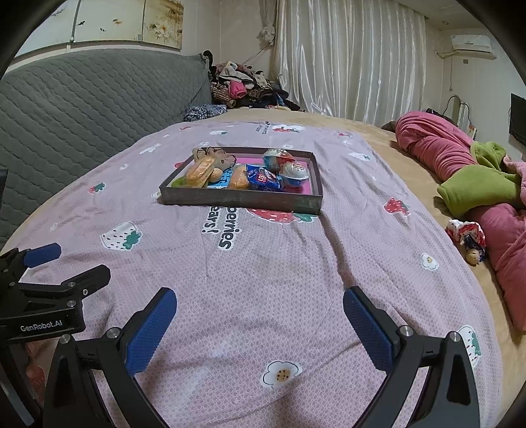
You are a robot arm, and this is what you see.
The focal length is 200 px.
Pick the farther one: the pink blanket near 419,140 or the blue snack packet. The pink blanket.
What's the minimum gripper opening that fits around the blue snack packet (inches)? 2.3 inches.
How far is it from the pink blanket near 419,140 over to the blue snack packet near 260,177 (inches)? 31.5 inches.
